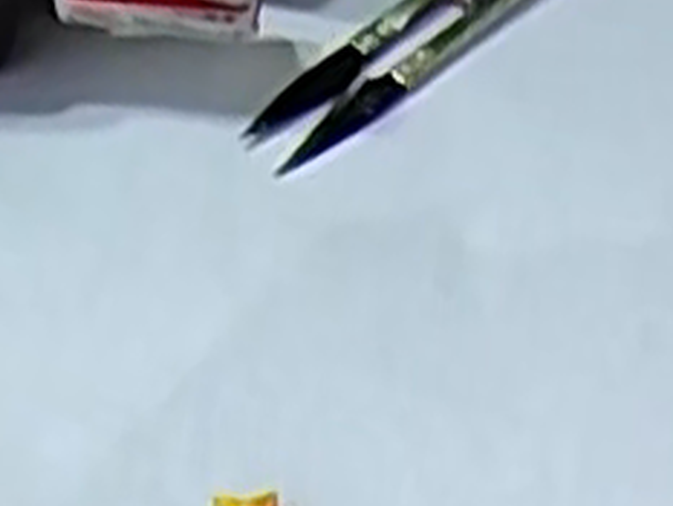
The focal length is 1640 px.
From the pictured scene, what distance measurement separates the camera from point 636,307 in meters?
0.33

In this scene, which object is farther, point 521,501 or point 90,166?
point 90,166

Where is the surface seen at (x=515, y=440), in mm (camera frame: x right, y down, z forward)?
(35, 37, 322)

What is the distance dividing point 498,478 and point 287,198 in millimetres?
85

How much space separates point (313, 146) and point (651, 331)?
0.303ft

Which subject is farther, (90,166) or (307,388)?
(90,166)

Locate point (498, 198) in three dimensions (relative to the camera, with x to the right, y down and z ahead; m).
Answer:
(0.035, -0.012, 0.351)

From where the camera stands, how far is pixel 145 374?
1.130 feet

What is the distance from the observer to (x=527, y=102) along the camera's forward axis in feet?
1.22

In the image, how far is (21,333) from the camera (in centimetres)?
35.3

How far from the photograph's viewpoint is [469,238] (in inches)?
13.78

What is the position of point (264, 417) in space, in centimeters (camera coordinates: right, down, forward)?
(-1.5, 3.3, 33.4)

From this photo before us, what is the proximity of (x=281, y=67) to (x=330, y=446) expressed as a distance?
4.27 inches

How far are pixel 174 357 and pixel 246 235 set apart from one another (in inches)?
1.29

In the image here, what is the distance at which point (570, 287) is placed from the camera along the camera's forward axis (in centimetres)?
34.0

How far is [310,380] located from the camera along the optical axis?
0.34m

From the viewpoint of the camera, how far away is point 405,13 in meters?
0.39

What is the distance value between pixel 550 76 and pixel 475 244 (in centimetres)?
5.2

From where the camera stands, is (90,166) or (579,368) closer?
(579,368)

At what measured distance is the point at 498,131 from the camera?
14.28 inches

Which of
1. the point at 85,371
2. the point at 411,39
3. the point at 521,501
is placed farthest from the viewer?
the point at 411,39

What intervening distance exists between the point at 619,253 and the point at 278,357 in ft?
0.24

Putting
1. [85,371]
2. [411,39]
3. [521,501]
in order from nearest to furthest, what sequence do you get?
[521,501] < [85,371] < [411,39]
